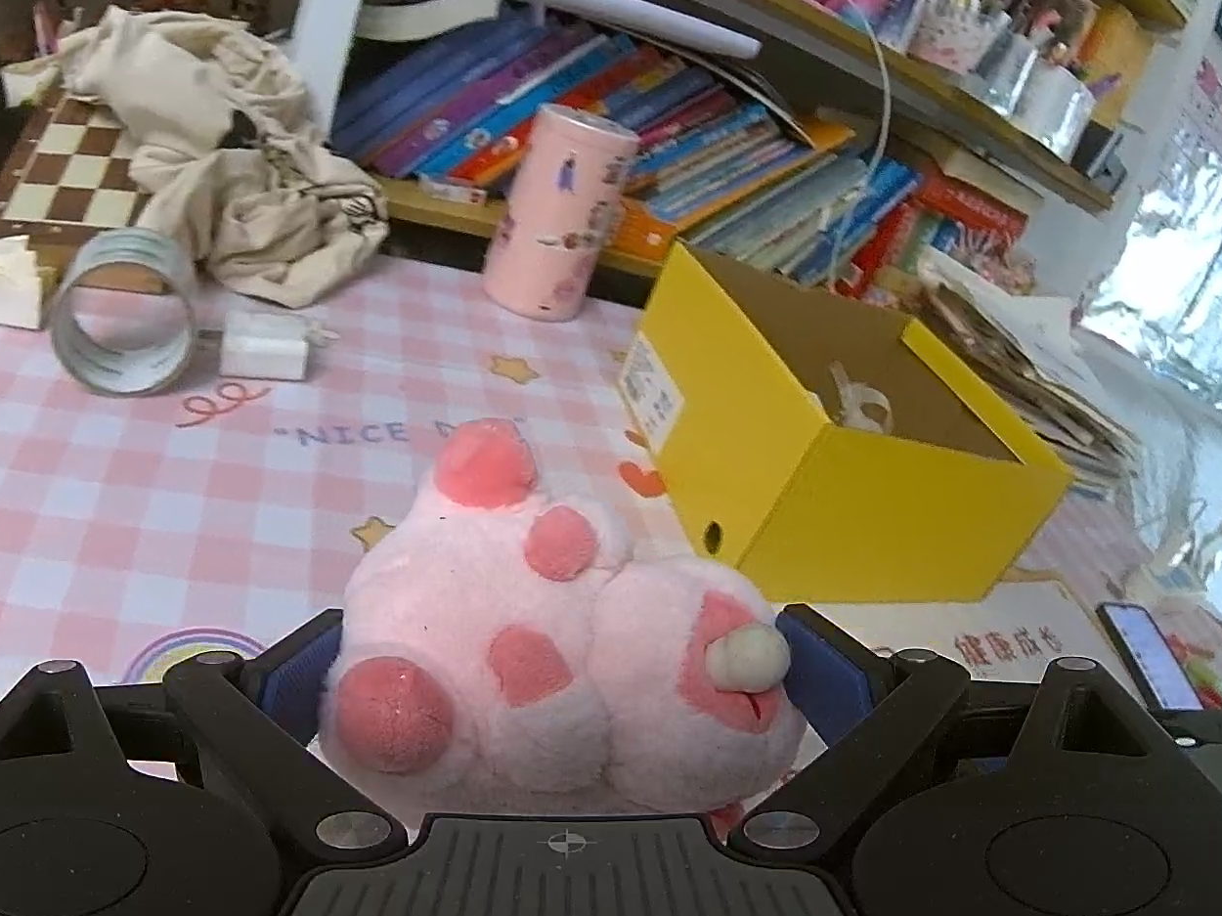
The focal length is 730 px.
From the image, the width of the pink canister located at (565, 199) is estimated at 3.3 inches.
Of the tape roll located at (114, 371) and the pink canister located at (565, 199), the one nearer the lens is the tape roll.
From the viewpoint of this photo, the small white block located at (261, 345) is 15.2 inches away.
